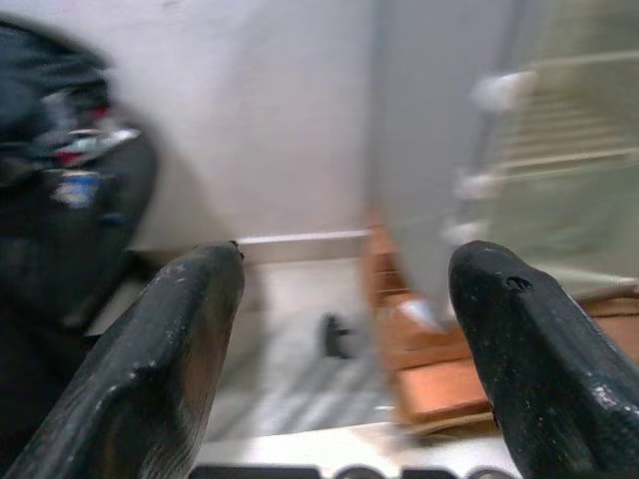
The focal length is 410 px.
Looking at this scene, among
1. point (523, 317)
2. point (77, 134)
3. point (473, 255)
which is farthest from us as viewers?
point (77, 134)

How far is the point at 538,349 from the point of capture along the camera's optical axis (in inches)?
2.53

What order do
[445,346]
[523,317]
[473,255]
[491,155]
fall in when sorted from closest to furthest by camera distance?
[523,317] → [473,255] → [491,155] → [445,346]

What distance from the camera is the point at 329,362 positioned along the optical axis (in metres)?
0.947

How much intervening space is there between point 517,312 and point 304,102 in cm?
92.1

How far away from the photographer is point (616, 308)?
0.829 meters

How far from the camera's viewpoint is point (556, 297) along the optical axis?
69mm

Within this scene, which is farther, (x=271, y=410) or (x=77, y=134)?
(x=271, y=410)

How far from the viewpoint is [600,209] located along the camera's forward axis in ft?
2.598

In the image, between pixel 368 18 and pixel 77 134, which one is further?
pixel 368 18

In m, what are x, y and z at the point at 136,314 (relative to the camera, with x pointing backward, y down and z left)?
(-0.065, 0.012, 0.030)

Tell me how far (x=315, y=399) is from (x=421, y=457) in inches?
9.45

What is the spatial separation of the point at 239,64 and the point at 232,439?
0.780m

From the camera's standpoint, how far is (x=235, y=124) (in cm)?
94.2

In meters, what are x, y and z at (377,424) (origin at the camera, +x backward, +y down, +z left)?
(-0.840, 0.380, -0.112)

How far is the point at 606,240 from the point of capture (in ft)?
2.789

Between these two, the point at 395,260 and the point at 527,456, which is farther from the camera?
the point at 395,260

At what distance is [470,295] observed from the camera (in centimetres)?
8.9

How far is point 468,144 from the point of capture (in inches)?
20.80

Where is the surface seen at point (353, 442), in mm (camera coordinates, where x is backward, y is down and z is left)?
(-815, 405, -61)

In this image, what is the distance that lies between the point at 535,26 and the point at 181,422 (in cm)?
50.4
